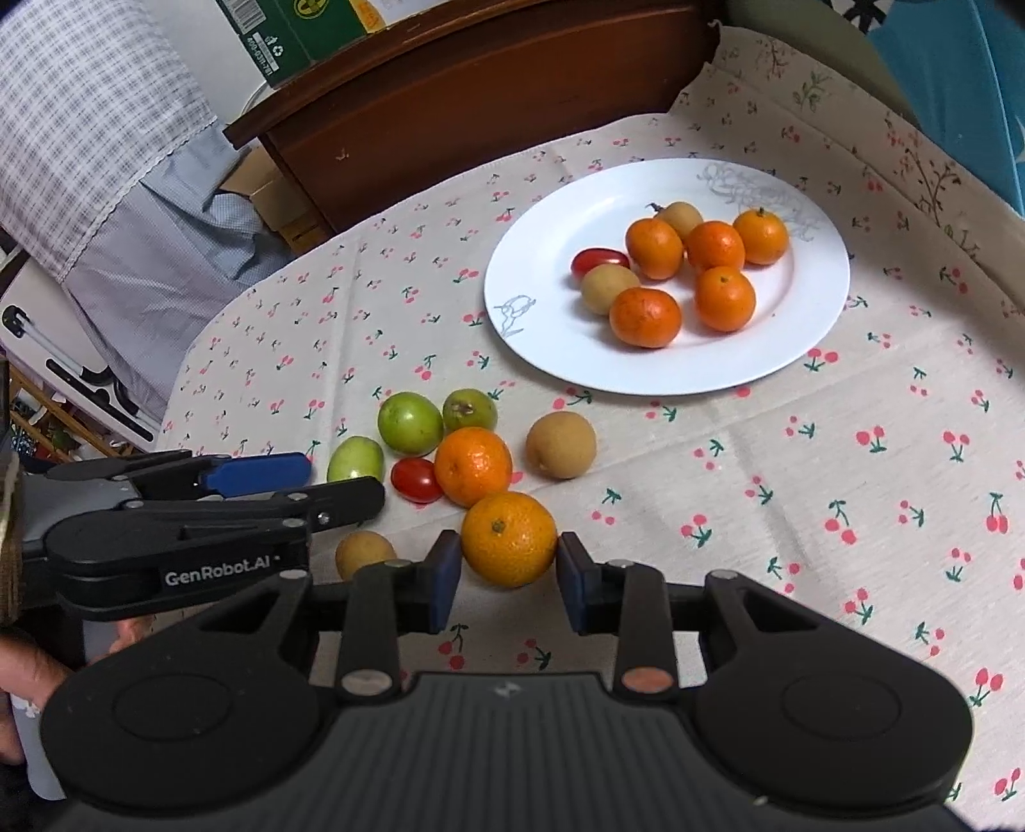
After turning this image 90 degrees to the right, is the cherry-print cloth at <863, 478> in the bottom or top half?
bottom
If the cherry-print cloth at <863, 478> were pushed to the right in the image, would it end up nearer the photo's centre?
no
